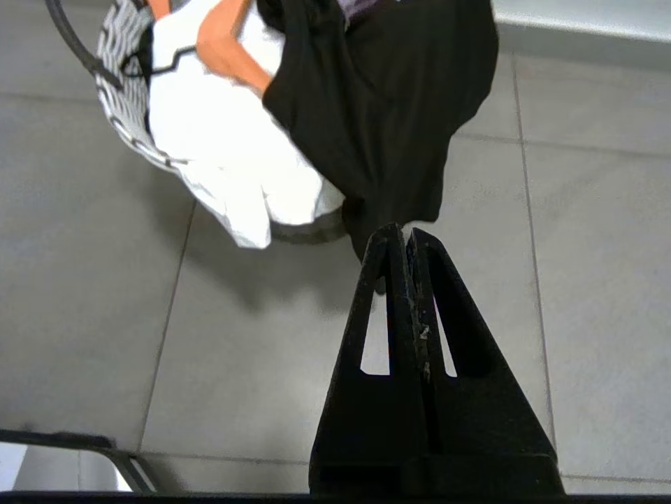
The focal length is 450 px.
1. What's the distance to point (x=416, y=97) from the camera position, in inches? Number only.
16
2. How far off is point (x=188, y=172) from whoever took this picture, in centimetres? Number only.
44
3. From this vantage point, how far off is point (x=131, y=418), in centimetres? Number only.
65
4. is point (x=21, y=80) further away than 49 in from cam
No
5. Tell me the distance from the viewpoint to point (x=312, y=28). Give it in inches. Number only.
18
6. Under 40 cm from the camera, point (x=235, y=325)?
No
